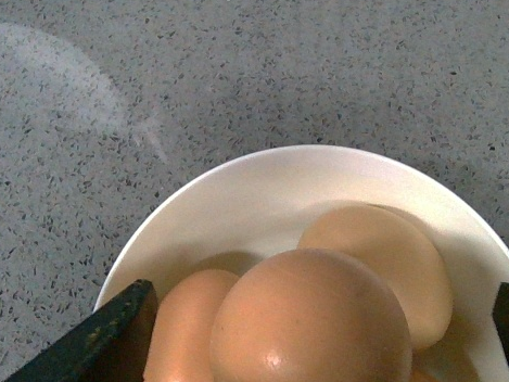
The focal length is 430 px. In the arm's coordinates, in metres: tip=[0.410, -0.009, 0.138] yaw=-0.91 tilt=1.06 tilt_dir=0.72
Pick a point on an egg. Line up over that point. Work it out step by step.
Egg: at (312, 352)
Where the gripper would land: (316, 294)
Gap right in the picture ≈ -0.001 m
Gap up in the picture ≈ -0.016 m
Picture right, in the arm's axes = (cos(yaw), sin(yaw)) = (cos(-0.91), sin(-0.91)) = (0.614, -0.790)
Picture up, in the arm's axes = (-sin(yaw), cos(yaw)) = (0.790, 0.614)
Move = gap right * picture right + gap up * picture up = -0.001 * (0.614, -0.790) + (-0.016) * (0.790, 0.614) = (-0.013, -0.009) m
New position = tip + move = (0.410, -0.009) + (-0.013, -0.009) = (0.397, -0.018) m
Length of the move = sqrt((-0.013)^2 + (-0.009)^2) = 0.016 m
Lined up already (within 0.02 m)? 0.016 < 0.02, so yes
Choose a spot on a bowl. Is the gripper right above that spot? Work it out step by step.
Bowl: at (244, 213)
Where the gripper would land: (316, 294)
Gap right in the picture ≈ -0.023 m
Gap up in the picture ≈ 0.036 m
Picture right, in the arm's axes = (cos(yaw), sin(yaw)) = (cos(-0.91), sin(-0.91)) = (0.614, -0.790)
Picture up, in the arm's axes = (-sin(yaw), cos(yaw)) = (0.790, 0.614)
Move = gap right * picture right + gap up * picture up = -0.023 * (0.614, -0.790) + 0.036 * (0.790, 0.614) = (0.014, 0.040) m
New position = tip + move = (0.410, -0.009) + (0.014, 0.040) = (0.424, 0.031) m
Length of the move = sqrt(0.014^2 + 0.040^2) = 0.042 m
Lined up (within 0.02 m)? 0.042 >= 0.02, so no
